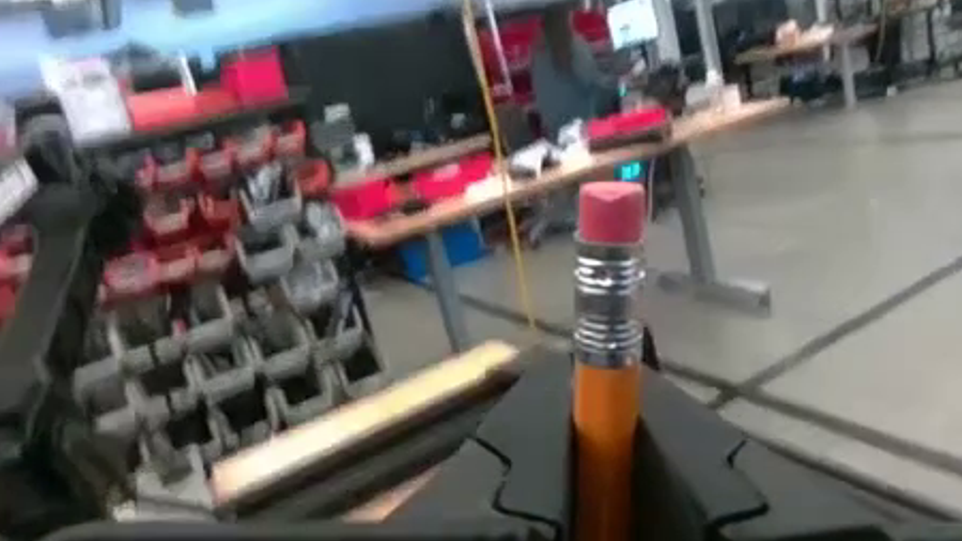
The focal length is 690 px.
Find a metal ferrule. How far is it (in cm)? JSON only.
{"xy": [608, 272], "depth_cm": 7.6}
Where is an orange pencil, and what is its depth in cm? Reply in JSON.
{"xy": [608, 334], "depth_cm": 7.7}
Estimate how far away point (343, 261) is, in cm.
207.4
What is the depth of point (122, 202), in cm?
58.4
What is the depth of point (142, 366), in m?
1.850
